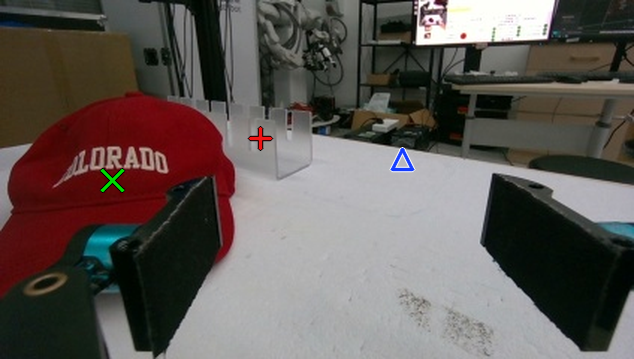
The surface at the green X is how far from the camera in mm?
about 224 mm
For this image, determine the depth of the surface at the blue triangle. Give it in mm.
about 429 mm
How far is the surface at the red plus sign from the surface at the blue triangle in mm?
about 190 mm
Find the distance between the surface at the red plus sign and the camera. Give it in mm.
about 354 mm
